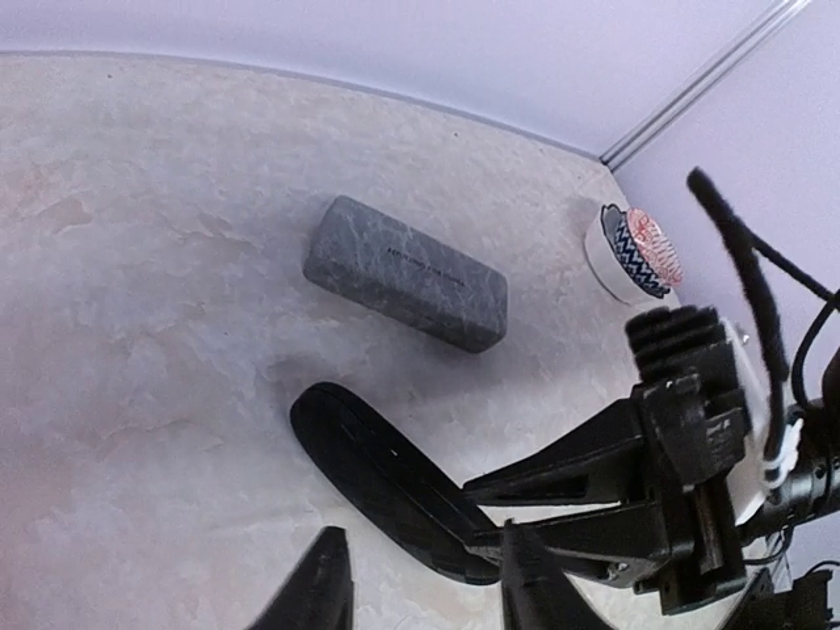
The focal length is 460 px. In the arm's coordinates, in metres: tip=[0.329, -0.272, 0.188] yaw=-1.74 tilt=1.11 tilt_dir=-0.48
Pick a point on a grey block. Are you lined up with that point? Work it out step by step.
Grey block: pixel (369, 259)
Where the gripper would land if lowered vertically: (257, 557)
Error right in the image ≈ 0.044 m
Error up in the image ≈ 0.198 m
Image right, in the arm's axes = (cos(yaw), sin(yaw)) = (cos(-1.74), sin(-1.74)) = (-0.168, -0.986)
Image up, in the arm's axes = (-sin(yaw), cos(yaw)) = (0.986, -0.168)
Move = error right * image right + error up * image up = 0.044 * (-0.168, -0.986) + 0.198 * (0.986, -0.168) = (0.188, -0.077) m
Target = tip + move = (0.329, -0.272) + (0.188, -0.077) = (0.517, -0.349) m
Length of the move = sqrt(0.188^2 + (-0.077)^2) = 0.203 m
Lined up (within 0.02 m)? 0.203 >= 0.02, so no
